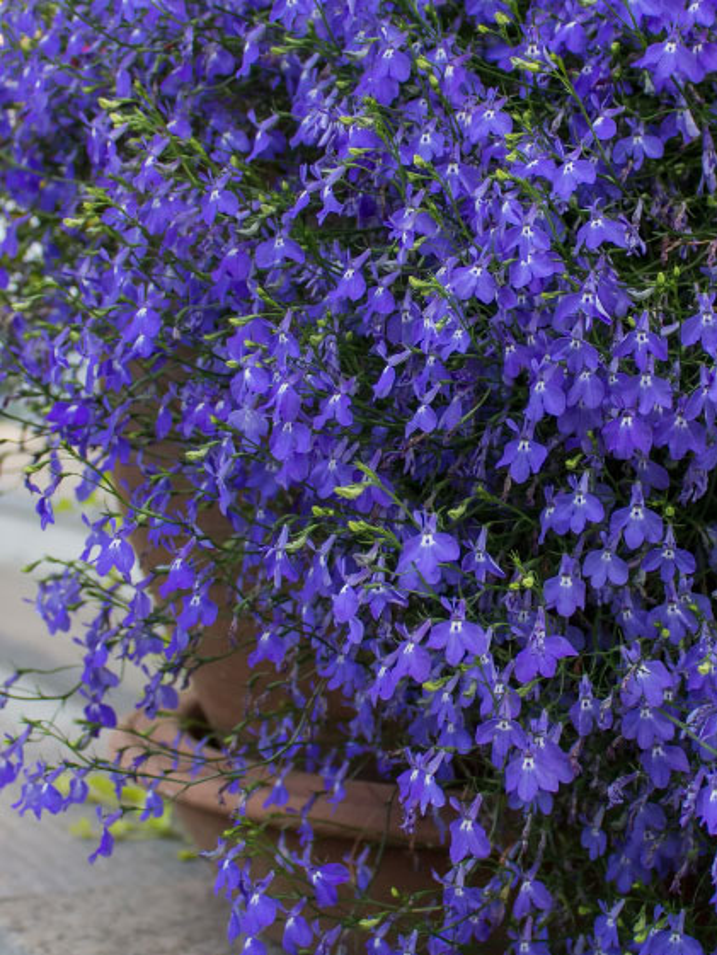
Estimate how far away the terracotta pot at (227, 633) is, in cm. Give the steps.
Endpoints: (116, 463), (277, 711)
Real span ≈ 9.9 cm
Apparent span = sqrt((277 - 116)^2 + (711 - 463)^2) = 296 px
Focal length ≈ 2780 px
Depth = focal length * real span / apparent span = 2780 * 9.9 / 296 = 93.0 cm
